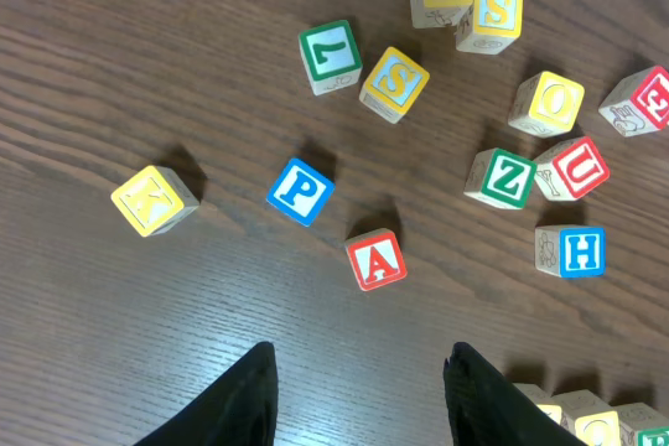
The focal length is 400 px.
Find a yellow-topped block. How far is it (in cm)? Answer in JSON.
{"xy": [153, 198], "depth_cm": 22.6}
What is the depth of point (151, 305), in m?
0.259
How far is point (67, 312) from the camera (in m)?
0.254
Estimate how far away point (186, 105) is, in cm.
25.4
